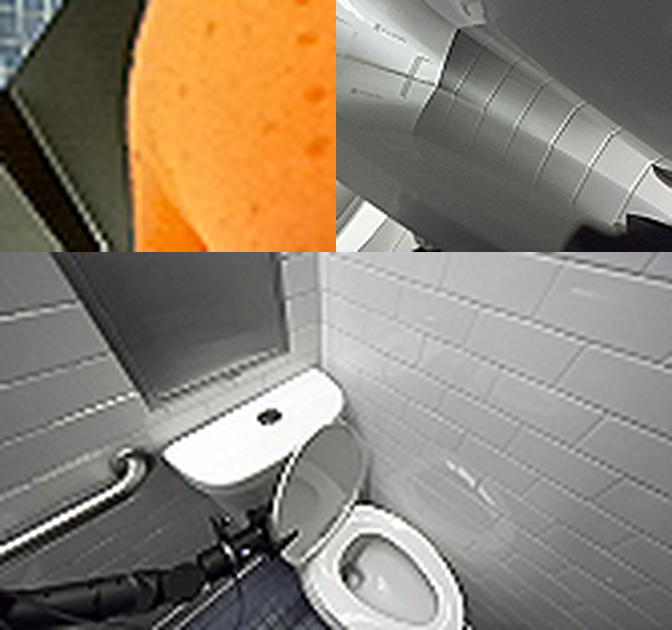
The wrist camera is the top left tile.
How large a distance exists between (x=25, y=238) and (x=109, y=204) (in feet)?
0.30

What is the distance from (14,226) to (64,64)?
0.516 ft

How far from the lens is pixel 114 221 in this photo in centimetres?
41.9

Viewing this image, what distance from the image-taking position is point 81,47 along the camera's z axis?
38.5cm

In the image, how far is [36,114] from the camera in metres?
0.45

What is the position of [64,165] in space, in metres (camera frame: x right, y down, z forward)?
(-0.090, 0.034, 0.444)

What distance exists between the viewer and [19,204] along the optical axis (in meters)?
0.44

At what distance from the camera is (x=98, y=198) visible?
0.43m

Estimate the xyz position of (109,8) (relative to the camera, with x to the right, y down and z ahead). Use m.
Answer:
(-0.041, -0.084, 0.348)

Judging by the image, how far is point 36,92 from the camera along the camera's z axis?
0.44 meters

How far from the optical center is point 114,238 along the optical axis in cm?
42.5

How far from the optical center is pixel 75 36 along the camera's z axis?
386 millimetres

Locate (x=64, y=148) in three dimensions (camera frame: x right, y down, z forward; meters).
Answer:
(-0.089, 0.019, 0.438)

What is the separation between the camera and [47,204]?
0.44 meters
